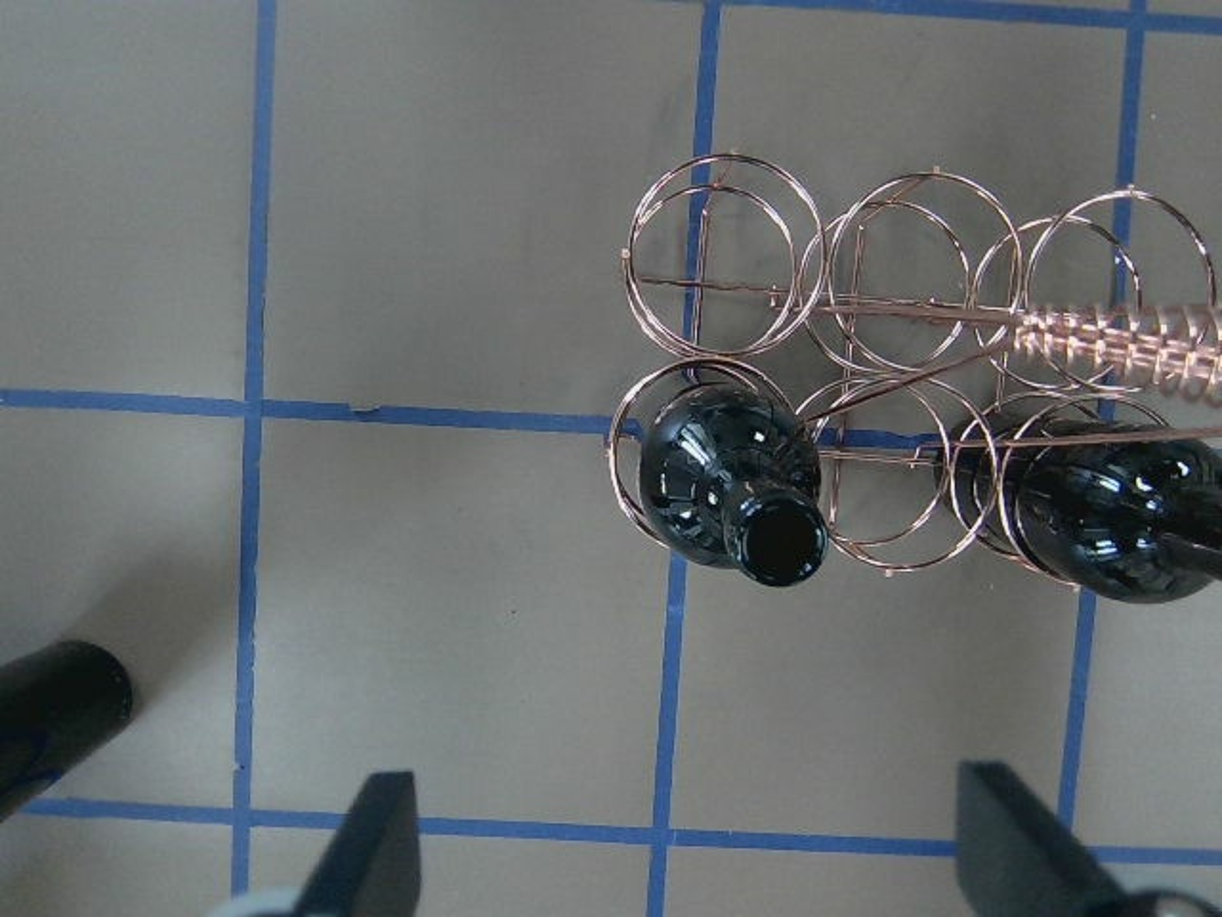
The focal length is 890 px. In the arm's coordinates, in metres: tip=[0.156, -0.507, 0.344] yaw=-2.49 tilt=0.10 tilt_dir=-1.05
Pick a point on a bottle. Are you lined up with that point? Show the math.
Bottle: pixel (728, 453)
Spot straight below the gripper: (631, 551)
Error right in the image ≈ 0.032 m
Error up in the image ≈ 0.056 m
Image right, in the arm's axes = (cos(yaw), sin(yaw)) = (cos(-2.49), sin(-2.49)) = (-0.795, -0.606)
Image up, in the arm's axes = (-sin(yaw), cos(yaw)) = (0.606, -0.795)
Move = error right × image right + error up × image up = 0.032 × (-0.795, -0.606) + 0.056 × (0.606, -0.795) = (0.008, -0.064) m
Target = tip + move = (0.156, -0.507) + (0.008, -0.064) = (0.164, -0.571) m
Distance to move = √(0.008² + (-0.064)²) = 0.064 m
Lined up (within 0.02 m)? 0.064 ≥ 0.02, so no
